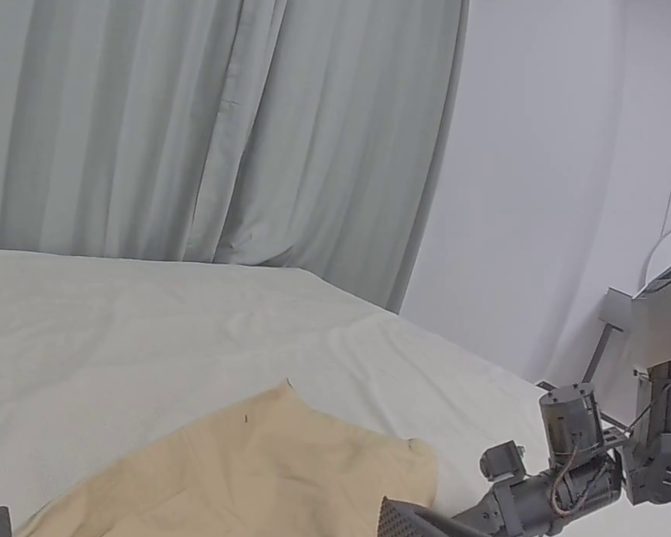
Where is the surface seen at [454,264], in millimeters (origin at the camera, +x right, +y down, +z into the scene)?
(647, -27, 2246)

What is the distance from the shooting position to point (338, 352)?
873mm

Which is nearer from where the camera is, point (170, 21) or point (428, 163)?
point (170, 21)

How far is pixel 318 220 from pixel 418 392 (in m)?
1.086

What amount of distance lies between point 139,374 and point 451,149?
212.9 cm

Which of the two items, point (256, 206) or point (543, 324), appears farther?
point (543, 324)

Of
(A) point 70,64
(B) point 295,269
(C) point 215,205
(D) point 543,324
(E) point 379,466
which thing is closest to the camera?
(E) point 379,466

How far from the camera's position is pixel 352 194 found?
6.139 ft

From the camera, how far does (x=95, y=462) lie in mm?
305

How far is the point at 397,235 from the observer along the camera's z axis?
2179mm

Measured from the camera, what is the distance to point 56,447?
298 millimetres

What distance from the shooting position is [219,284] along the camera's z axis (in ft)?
3.666

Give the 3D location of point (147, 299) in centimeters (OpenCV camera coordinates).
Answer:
(-41.1, 6.4, 81.6)

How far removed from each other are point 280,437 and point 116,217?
3.025 ft

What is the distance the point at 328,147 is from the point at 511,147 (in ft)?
3.493

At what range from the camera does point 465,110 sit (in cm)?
220.3

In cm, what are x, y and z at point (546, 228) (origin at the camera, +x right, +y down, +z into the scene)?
(107.8, -21.1, 205.4)

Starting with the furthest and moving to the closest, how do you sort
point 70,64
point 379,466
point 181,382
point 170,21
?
1. point 170,21
2. point 70,64
3. point 181,382
4. point 379,466

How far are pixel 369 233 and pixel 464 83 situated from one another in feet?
3.381

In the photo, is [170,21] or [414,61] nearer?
[170,21]

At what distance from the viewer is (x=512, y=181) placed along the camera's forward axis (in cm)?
210.6

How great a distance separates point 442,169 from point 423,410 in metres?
1.811

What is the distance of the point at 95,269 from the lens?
916mm
